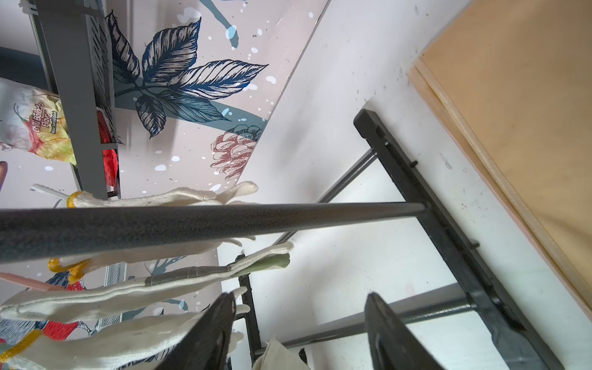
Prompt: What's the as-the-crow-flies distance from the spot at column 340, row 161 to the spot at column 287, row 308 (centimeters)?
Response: 33.8

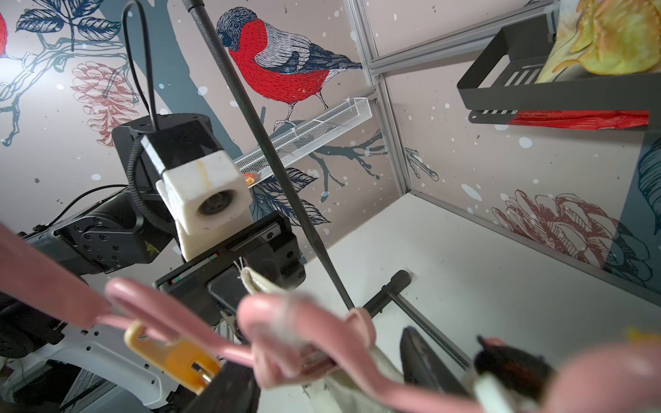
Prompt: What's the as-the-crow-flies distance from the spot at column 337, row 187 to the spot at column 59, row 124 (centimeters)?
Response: 69.2

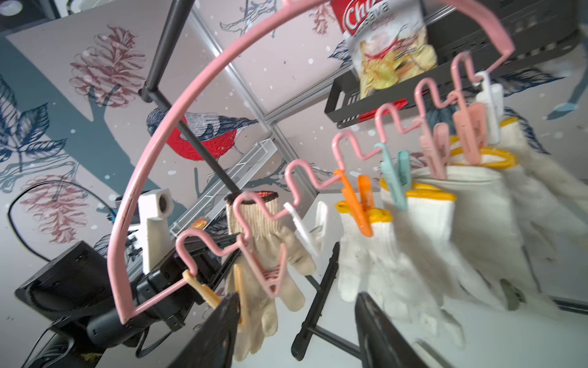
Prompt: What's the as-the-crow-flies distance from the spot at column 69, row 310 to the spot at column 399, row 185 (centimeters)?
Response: 37.1

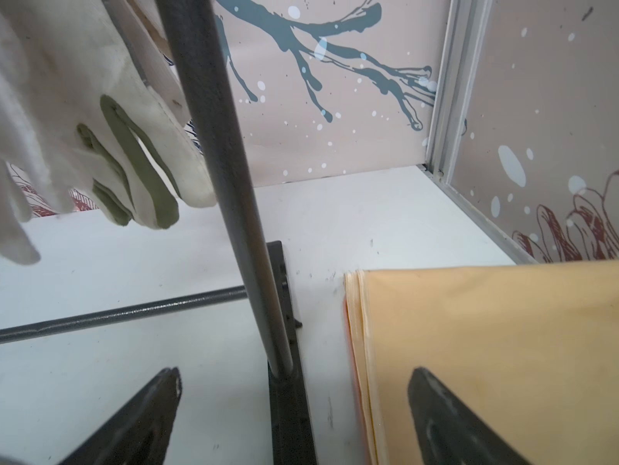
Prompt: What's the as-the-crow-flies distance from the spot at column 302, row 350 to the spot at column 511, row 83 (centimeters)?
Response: 41.5

